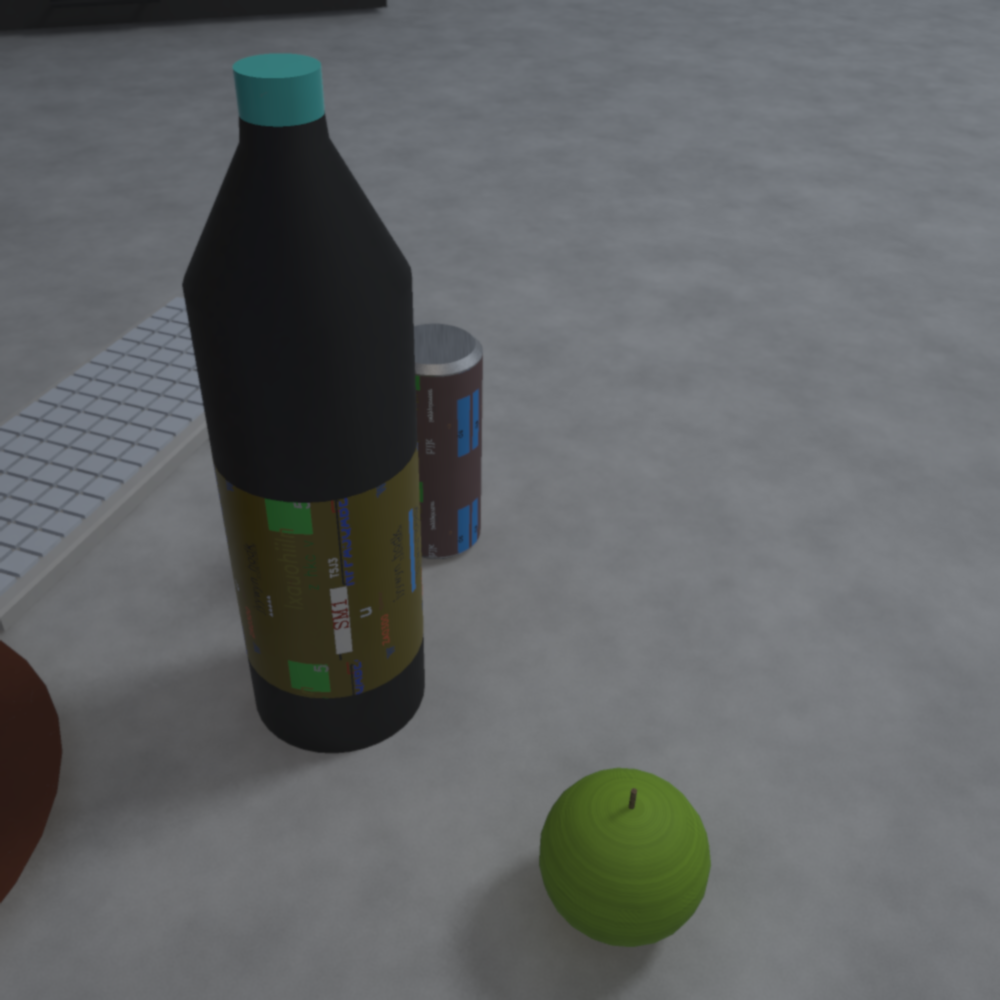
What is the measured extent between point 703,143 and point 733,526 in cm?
71.4

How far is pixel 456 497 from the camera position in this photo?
606 millimetres

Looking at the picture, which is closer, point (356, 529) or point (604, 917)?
point (604, 917)

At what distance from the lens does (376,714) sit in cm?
51.1

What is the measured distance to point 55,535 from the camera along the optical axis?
0.619 metres

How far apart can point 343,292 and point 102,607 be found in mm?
305

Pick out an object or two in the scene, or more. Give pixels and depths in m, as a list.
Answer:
- can [448,438]: 0.579 m

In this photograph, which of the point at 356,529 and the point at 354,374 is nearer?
the point at 354,374

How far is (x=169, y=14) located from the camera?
157.5 centimetres

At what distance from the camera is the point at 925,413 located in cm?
77.6

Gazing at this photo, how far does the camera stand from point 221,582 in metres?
0.615

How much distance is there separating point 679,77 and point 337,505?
3.941 ft

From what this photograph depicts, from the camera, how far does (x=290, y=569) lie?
0.447 m

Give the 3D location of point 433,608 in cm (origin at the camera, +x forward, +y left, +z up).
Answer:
(60.2, 3.8, -6.2)

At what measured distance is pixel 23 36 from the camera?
5.018 feet

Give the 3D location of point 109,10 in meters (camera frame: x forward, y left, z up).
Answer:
(1.546, 0.570, 0.714)

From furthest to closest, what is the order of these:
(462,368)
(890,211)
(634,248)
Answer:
(890,211) > (634,248) > (462,368)

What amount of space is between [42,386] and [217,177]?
42.2cm
